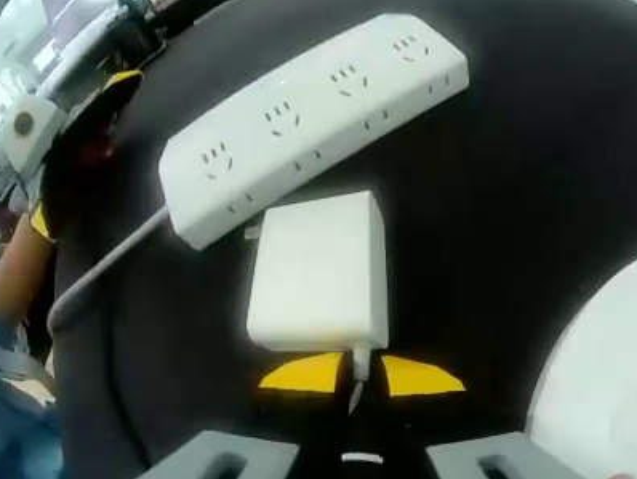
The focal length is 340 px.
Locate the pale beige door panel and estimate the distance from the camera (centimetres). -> pale beige door panel not visible
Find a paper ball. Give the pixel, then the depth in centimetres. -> no paper ball visible
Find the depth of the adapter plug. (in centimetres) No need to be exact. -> 13cm
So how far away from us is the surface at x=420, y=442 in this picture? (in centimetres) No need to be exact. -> 6cm
